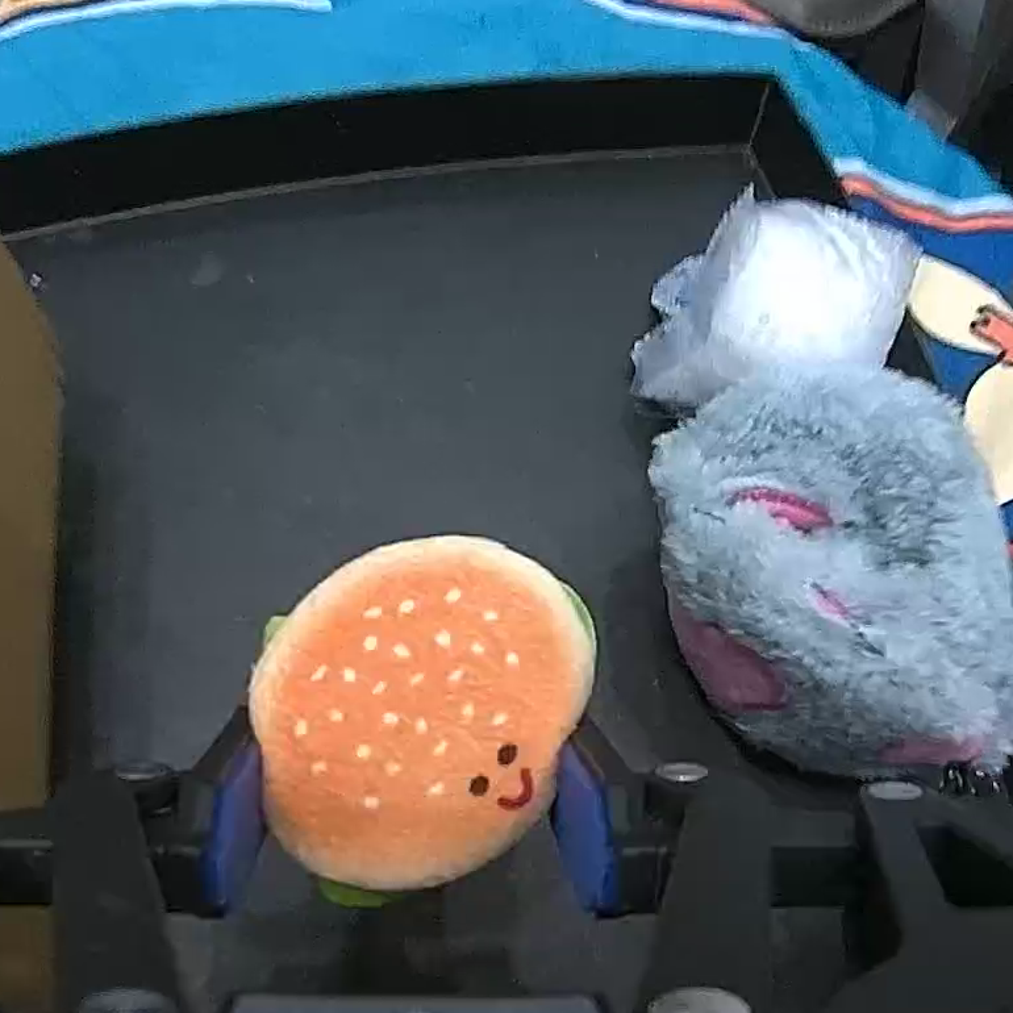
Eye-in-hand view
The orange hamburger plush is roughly 46 millimetres across.
